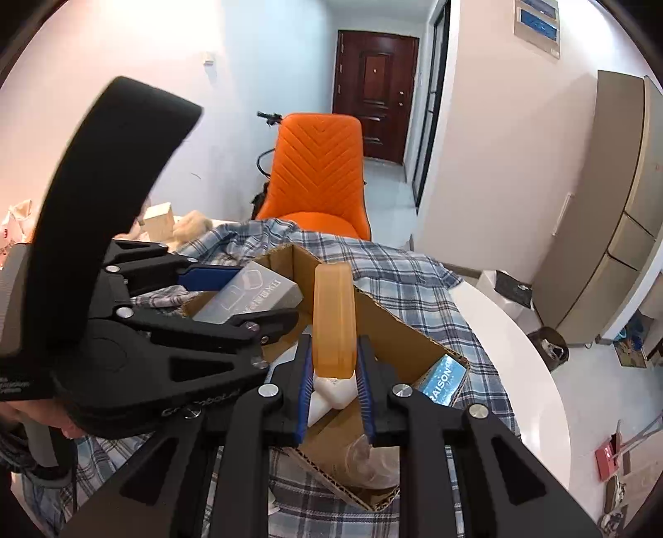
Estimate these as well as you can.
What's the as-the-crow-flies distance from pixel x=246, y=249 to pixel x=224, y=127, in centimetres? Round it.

My estimate is 131 centimetres.

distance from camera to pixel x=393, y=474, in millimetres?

I'd say 100 millimetres.

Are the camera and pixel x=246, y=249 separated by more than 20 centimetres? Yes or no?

yes

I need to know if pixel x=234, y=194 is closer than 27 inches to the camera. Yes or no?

no

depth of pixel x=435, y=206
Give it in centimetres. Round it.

138 centimetres or so.

